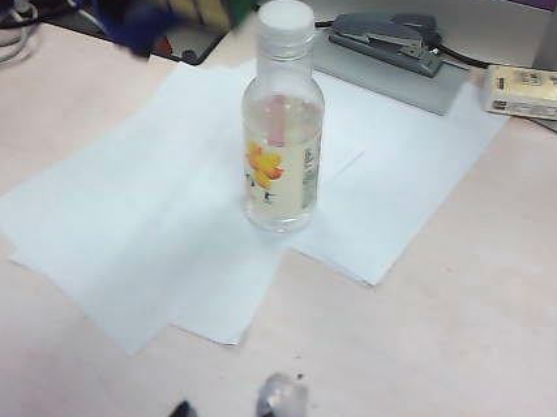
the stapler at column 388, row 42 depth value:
68cm
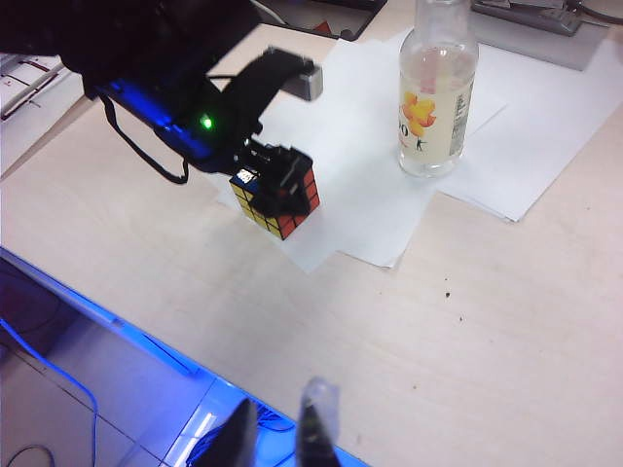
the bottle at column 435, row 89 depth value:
37cm
